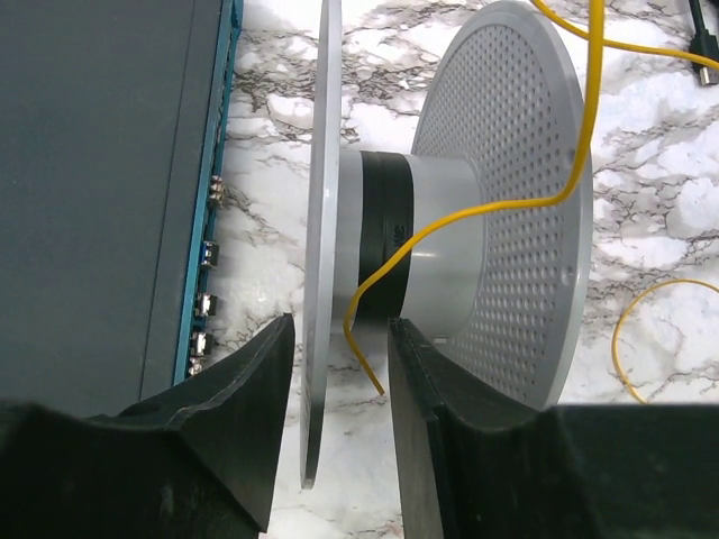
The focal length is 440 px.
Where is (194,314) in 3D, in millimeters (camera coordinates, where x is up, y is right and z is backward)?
(-23, -96, -250)

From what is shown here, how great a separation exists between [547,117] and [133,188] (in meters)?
0.214

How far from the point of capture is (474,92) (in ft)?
0.565

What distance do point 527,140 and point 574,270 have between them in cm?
4.5

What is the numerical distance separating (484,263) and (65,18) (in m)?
0.271

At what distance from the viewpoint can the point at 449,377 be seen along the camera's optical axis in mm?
93

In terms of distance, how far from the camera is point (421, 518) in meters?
0.081

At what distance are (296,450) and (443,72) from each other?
0.758ft

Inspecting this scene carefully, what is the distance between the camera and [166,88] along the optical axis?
0.253m

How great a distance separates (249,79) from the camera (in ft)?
1.003

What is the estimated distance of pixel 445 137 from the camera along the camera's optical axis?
203mm

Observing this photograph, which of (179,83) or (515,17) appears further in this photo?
(179,83)

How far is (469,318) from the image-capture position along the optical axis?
0.575 ft

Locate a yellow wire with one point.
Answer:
(494, 207)

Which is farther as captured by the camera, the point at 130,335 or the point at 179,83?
the point at 179,83

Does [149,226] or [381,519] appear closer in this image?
[149,226]

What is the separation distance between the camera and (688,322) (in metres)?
0.331

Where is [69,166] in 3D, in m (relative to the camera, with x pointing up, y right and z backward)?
(0.059, -0.161, -0.238)
